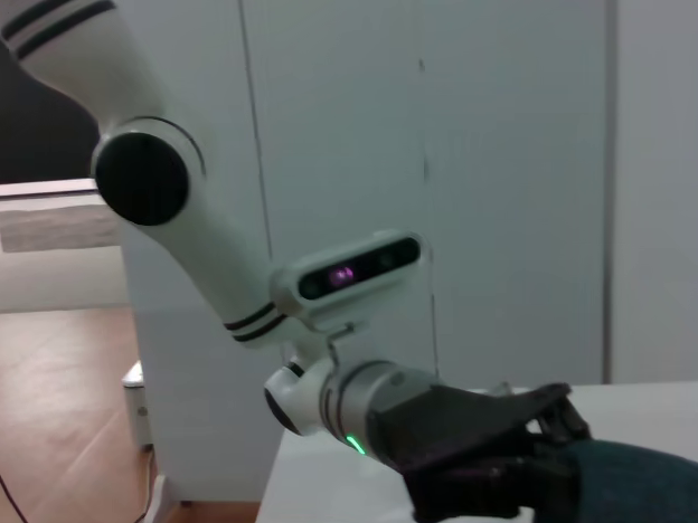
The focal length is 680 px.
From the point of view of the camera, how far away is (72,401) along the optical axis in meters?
2.406

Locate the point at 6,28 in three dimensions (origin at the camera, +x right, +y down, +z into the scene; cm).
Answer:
(-20.1, -13.7, 40.4)

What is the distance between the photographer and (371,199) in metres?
1.409

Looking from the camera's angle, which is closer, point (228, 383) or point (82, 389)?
point (228, 383)

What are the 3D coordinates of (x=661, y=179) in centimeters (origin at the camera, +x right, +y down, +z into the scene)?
(48.8, -12.8, 106.2)

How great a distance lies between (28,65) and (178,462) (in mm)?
1447

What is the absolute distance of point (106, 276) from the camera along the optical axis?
3.824 metres

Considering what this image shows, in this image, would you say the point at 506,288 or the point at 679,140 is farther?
the point at 506,288

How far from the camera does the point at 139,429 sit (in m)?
2.028

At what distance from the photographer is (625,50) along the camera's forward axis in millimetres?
1184

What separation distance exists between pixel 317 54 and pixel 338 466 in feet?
3.072

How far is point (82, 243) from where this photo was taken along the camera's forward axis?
472.2 centimetres

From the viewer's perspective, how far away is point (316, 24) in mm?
1342

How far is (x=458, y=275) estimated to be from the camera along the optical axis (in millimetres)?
1415

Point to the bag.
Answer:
(640, 487)

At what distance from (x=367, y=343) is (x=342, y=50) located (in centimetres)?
101.1

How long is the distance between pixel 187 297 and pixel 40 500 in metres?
0.772

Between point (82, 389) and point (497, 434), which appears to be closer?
point (497, 434)
